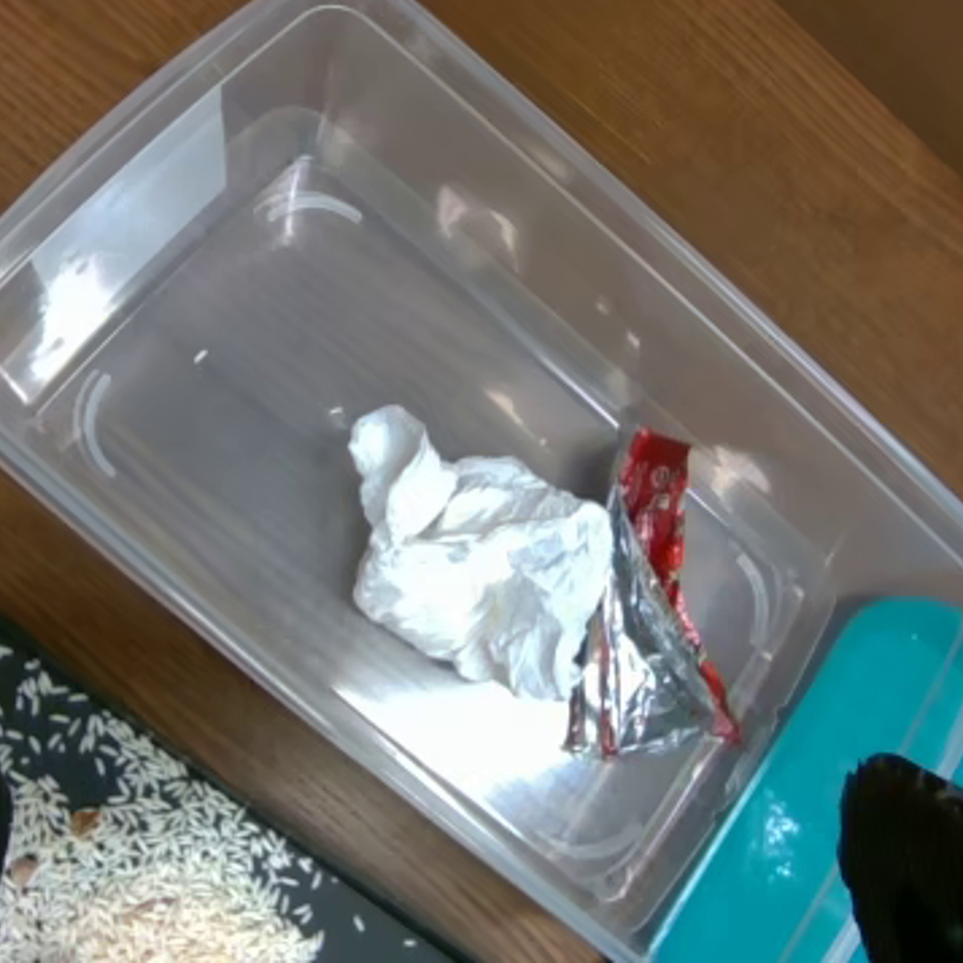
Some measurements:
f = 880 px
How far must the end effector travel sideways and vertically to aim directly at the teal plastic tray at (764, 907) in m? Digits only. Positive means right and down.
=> (0.139, 0.244)
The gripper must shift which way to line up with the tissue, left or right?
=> right
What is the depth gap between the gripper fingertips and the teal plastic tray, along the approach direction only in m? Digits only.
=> 0.174
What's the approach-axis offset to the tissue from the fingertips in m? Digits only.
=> 0.202
